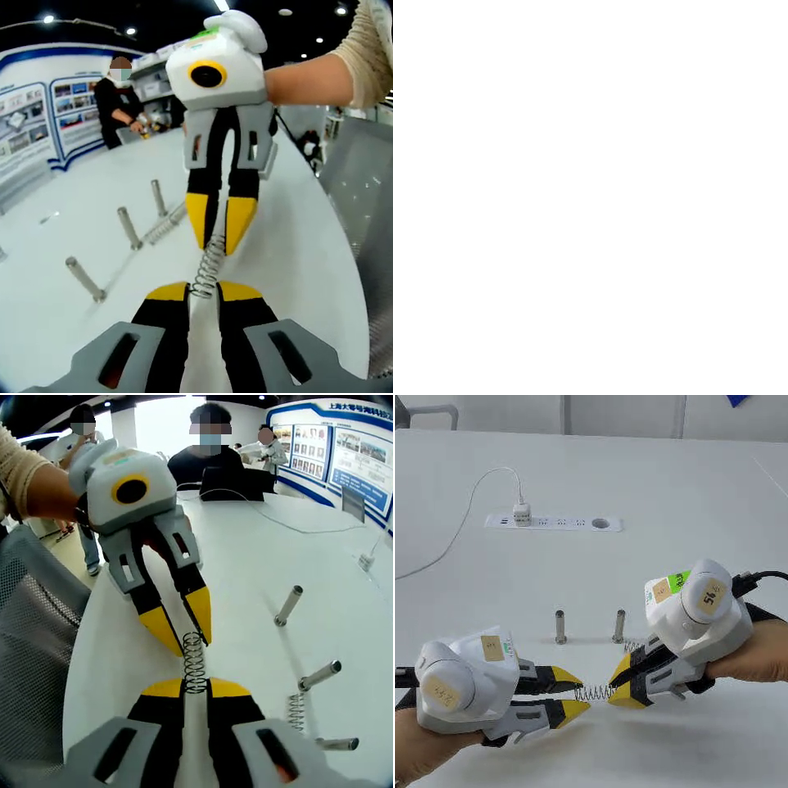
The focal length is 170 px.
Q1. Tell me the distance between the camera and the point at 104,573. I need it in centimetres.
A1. 26.9

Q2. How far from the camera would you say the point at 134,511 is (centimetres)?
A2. 12.3

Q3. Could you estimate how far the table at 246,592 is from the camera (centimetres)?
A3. 22.9

